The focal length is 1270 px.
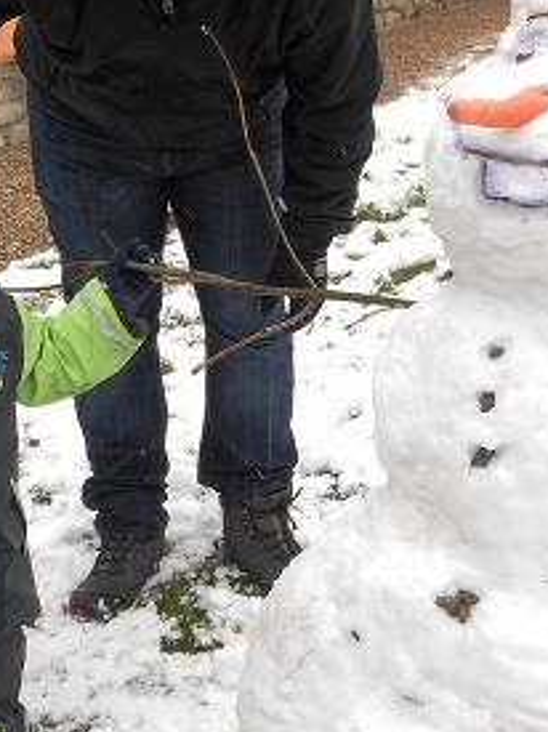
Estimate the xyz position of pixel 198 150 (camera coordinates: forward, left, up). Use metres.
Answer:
(2.61, 0.15, 0.44)

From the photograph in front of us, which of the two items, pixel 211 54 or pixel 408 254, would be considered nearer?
pixel 211 54

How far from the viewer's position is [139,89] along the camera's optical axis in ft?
8.12

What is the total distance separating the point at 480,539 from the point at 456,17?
8417 mm

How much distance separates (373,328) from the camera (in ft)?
14.3

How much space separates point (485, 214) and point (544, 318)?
0.57 ft

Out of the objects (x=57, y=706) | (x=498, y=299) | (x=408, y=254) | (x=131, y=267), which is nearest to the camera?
(x=498, y=299)

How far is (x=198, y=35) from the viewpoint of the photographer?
2.37 metres

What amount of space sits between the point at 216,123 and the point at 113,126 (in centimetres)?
21

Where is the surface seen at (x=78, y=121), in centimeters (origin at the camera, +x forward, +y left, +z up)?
(264, 40, 50)

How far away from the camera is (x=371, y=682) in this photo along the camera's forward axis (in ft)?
6.21

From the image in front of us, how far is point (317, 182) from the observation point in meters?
2.66

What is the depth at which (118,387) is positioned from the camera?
289 cm

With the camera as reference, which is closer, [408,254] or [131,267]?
[131,267]

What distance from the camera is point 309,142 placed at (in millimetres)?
2619

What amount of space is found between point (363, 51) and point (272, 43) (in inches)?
8.6

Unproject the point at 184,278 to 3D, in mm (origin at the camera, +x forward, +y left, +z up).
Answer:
(2109, 147, 145)

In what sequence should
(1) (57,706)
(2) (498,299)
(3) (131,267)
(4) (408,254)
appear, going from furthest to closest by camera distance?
(4) (408,254)
(1) (57,706)
(3) (131,267)
(2) (498,299)

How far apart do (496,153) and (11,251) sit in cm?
370

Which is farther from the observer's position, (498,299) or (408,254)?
(408,254)

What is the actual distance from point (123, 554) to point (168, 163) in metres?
0.94

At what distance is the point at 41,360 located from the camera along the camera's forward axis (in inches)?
85.2

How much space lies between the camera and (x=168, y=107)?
2501 mm
